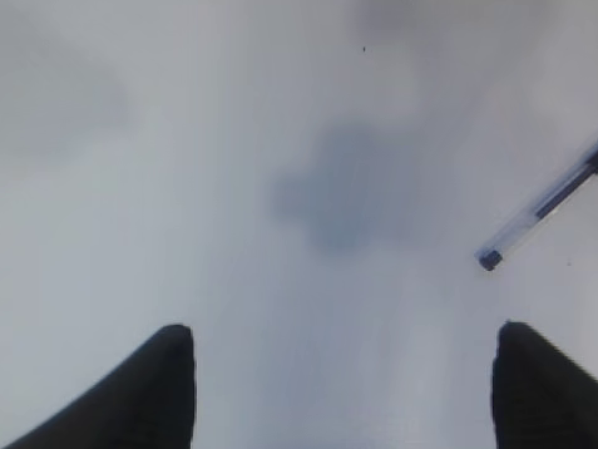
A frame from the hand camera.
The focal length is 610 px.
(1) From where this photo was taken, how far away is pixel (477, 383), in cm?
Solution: 31.9cm
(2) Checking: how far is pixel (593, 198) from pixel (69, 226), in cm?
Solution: 26.8cm
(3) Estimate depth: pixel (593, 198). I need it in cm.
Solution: 33.3cm
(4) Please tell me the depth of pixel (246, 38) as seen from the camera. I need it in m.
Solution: 0.290m
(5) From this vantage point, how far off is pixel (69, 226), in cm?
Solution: 27.3cm
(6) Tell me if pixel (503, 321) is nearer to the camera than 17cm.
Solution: no
